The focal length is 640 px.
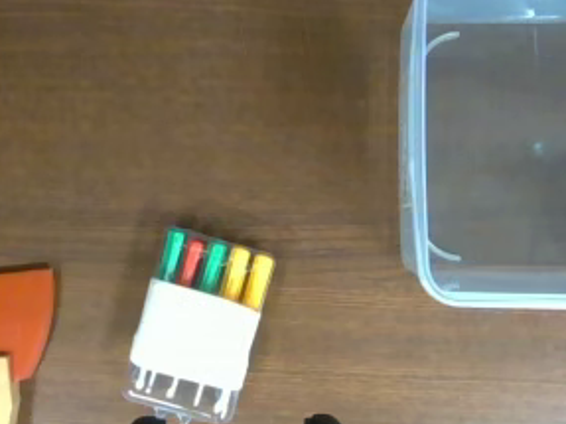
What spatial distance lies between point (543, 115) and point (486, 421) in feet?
0.65

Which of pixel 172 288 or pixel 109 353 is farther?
pixel 109 353

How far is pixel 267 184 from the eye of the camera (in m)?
0.42

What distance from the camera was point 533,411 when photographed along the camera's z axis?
0.41 metres

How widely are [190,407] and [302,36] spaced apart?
25.1 cm

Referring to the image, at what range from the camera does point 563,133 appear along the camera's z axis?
1.383ft

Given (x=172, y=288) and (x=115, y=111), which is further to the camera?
(x=115, y=111)

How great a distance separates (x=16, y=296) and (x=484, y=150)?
31.6 centimetres

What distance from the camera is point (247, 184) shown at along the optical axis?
1.369 feet

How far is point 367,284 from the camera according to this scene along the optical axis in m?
0.41

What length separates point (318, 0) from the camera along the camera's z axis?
1.390ft

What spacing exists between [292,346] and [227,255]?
7.3 cm

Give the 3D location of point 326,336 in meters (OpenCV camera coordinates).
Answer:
(0.027, 0.080, 0.413)

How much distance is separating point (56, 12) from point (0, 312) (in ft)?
0.66

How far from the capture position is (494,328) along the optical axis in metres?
0.41

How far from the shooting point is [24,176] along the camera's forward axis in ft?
1.36

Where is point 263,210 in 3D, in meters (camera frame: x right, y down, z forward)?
(-0.014, -0.001, 0.416)

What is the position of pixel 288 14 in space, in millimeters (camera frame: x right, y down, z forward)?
(3, -129, 423)

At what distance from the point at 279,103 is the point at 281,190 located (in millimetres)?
57

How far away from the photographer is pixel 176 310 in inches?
15.13
